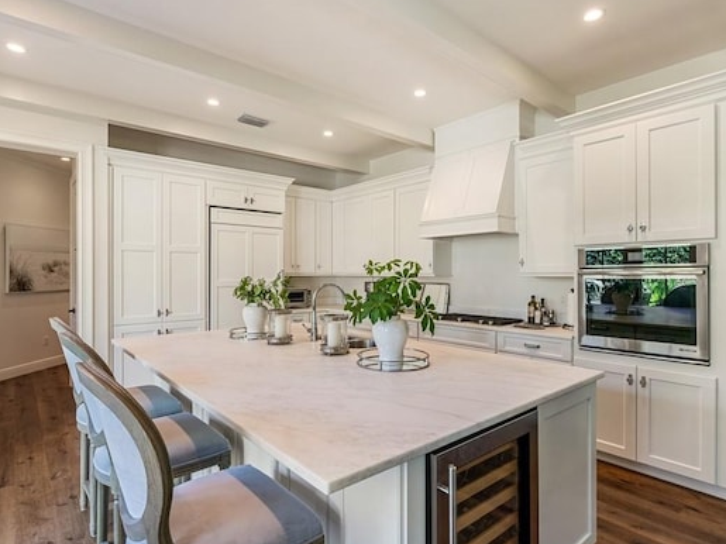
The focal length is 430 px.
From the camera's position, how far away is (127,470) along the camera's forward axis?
1.04m

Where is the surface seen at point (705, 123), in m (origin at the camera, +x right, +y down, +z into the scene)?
(1.96, -0.85, 2.46)

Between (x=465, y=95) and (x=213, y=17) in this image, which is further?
(x=465, y=95)

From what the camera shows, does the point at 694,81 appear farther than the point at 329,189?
No

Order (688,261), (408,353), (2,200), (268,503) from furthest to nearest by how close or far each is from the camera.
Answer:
(2,200) > (688,261) > (408,353) > (268,503)

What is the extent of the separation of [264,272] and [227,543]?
3797 millimetres

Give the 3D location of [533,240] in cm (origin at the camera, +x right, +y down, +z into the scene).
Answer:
(141, -26, 354)

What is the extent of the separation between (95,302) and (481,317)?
3433 mm

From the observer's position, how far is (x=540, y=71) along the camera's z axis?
3213mm

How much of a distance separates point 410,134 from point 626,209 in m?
2.13

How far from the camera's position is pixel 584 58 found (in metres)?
3.02

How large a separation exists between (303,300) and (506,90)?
3368mm

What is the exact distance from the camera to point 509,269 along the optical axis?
4011 mm

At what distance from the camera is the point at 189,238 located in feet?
13.7

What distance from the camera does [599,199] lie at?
2.88 metres

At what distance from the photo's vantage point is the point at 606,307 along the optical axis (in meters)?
2.83

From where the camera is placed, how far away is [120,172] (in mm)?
3789

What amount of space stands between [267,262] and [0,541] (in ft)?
10.2

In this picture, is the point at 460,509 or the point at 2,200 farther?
the point at 2,200

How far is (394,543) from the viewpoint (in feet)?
3.66

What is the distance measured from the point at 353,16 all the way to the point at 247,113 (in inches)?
70.8

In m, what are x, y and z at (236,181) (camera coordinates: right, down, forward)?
(-1.35, -0.97, 4.51)

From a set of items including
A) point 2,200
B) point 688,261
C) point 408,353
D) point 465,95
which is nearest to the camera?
point 408,353
